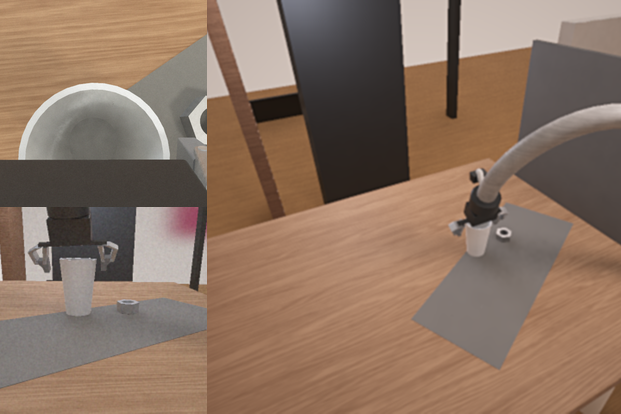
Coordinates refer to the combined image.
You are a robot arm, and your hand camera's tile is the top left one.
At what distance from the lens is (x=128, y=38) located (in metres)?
0.224

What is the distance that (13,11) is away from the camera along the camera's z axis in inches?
8.68

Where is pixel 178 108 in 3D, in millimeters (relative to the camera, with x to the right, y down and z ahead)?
(66, 5, 219)

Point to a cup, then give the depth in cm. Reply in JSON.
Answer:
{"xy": [94, 127], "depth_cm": 21.0}

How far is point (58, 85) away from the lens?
0.217 metres

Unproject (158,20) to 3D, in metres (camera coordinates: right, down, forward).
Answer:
(0.050, -0.076, 0.226)

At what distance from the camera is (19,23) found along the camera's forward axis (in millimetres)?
220

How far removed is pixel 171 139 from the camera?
0.711ft

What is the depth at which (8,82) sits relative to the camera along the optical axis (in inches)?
8.47

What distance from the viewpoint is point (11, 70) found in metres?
0.216

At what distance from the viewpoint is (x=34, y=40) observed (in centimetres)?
21.9

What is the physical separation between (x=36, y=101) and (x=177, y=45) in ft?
0.445
